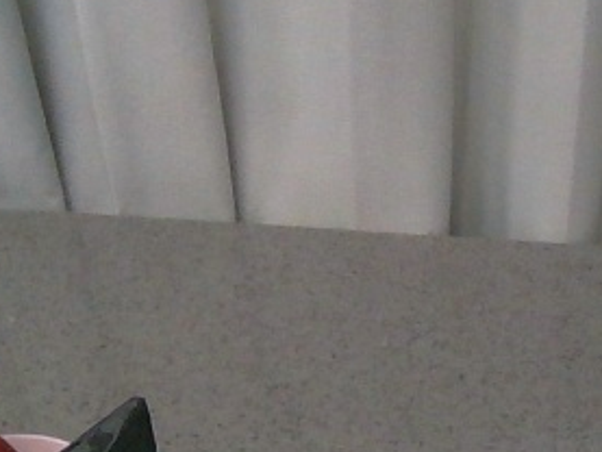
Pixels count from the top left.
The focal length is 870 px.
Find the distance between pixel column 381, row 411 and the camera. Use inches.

20.1

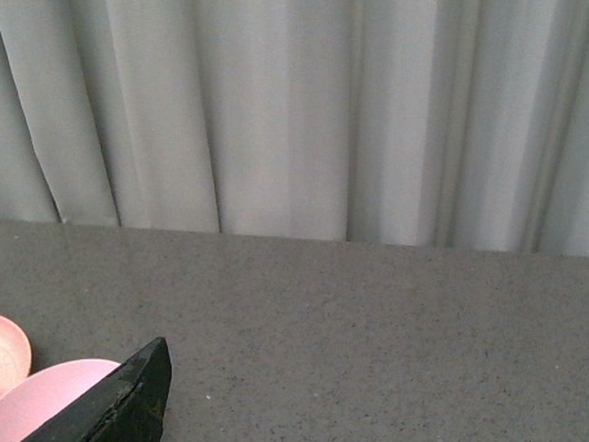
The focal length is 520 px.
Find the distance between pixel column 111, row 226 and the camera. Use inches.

28.8

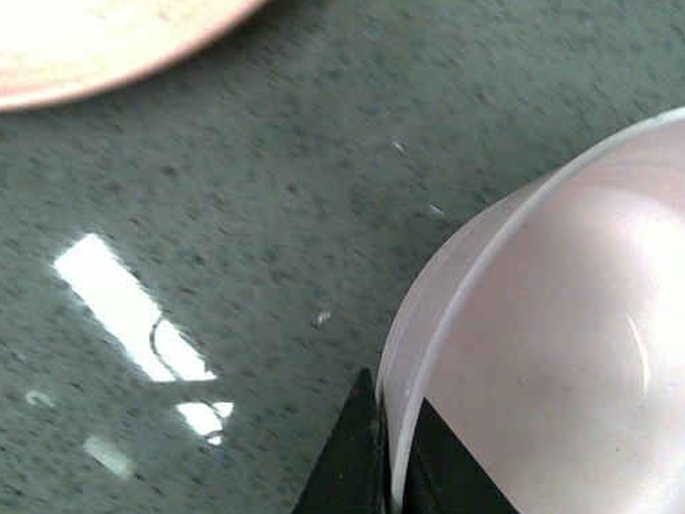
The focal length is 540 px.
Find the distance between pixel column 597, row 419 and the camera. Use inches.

5.5

